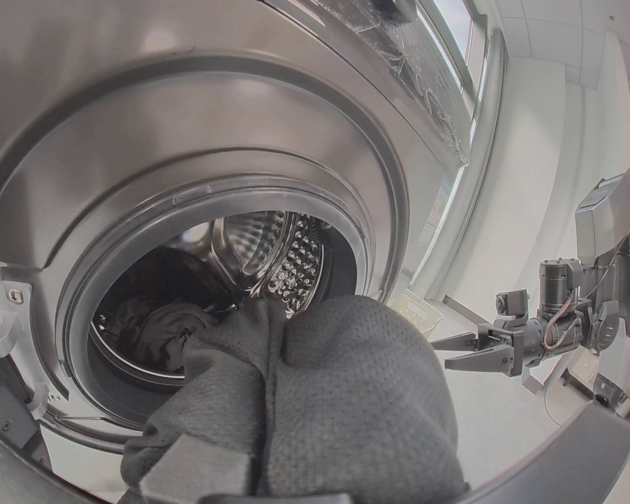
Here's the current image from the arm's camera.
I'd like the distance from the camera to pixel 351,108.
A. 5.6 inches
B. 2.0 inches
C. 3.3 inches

A. 5.6 inches

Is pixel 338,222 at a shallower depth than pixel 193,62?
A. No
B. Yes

A. No

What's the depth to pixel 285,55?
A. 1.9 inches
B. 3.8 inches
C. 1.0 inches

B. 3.8 inches

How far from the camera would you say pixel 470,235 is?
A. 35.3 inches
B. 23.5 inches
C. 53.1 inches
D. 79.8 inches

D. 79.8 inches

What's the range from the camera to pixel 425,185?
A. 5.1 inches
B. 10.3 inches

B. 10.3 inches

